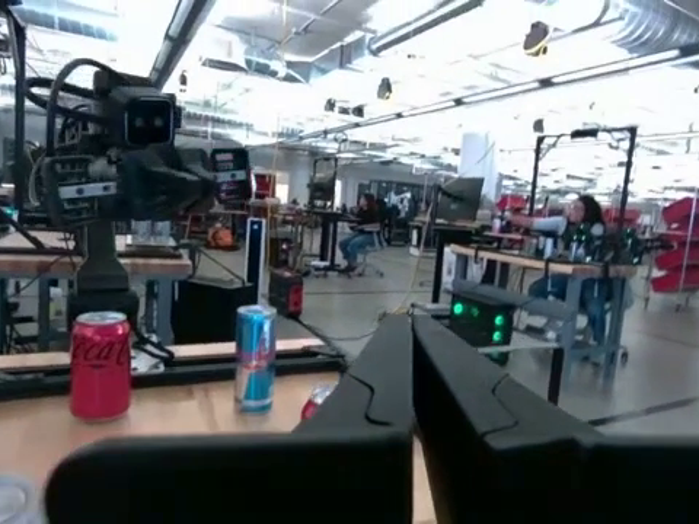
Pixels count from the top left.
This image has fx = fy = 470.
**Question:** How far off is the point at (492,277) from whoever took this picture?
(a) 2.82 m (b) 5.65 m (c) 3.99 m
**Answer:** c

**Question:** How far off is the point at (591,339) from whoever took this picture?
(a) 5.52 m (b) 3.47 m
**Answer:** b

**Question:** How far off is the point at (660,370) from whoever took this picture?
(a) 3.68 m (b) 7.96 m
**Answer:** a

**Question:** How far off is the point at (600,223) from whoever took this picture?
(a) 5.75 m (b) 3.29 m (c) 1.88 m
**Answer:** b

**Question:** How far off is the point at (9,243) from whoever took this picture?
(a) 3.01 m (b) 1.85 m (c) 4.90 m
**Answer:** b

**Question:** How far off is the point at (361,99) from whoever took this picture?
(a) 1.20 m (b) 2.01 m (c) 5.69 m (d) 3.38 m
**Answer:** c

**Question:** Find the distance between the point at (361,99) and the point at (9,243).
(a) 1.87 m (b) 7.03 m (c) 2.91 m (d) 4.52 m
**Answer:** d

